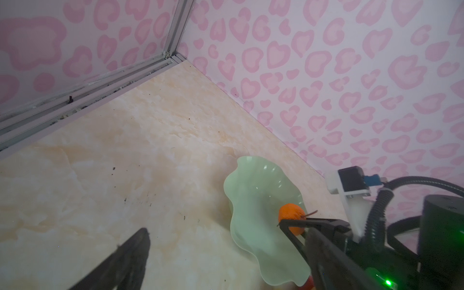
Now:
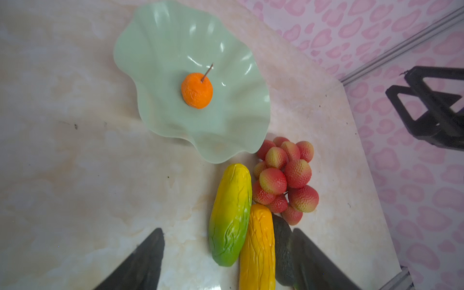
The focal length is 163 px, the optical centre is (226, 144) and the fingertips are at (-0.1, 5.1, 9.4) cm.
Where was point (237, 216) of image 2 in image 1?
out of view
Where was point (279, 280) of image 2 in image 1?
out of view
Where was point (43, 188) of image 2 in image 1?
[158, 257]
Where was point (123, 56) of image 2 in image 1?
[227, 185]
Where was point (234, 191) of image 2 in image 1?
out of view
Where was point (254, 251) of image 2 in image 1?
out of view
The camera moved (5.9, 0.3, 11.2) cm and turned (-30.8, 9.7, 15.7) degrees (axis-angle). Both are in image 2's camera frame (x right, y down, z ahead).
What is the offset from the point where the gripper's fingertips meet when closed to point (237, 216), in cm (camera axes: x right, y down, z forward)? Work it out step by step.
In image 1: out of view, so can't triangulate
Depth by eye ~ 20.0 cm
Right of the camera ~ 1.3 cm
Down from the camera ~ 8.3 cm
From the fingertips = (right, down, depth) - fingertips = (1.3, 8.3, 20.0) - (-0.1, 5.1, 9.4) = (1.4, 3.2, 10.6) cm
Is that point where the fingertips would close? no
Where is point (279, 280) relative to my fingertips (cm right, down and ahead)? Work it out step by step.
In image 1: out of view, so can't triangulate
Depth by eye ~ 23.3 cm
Right of the camera ~ 7.6 cm
Down from the camera ~ 18.3 cm
From the fingertips = (right, down, depth) - fingertips = (7.6, 18.3, 23.3) - (-0.1, 5.1, 9.4) = (7.7, 13.2, 13.9) cm
Is that point where the fingertips would close? no
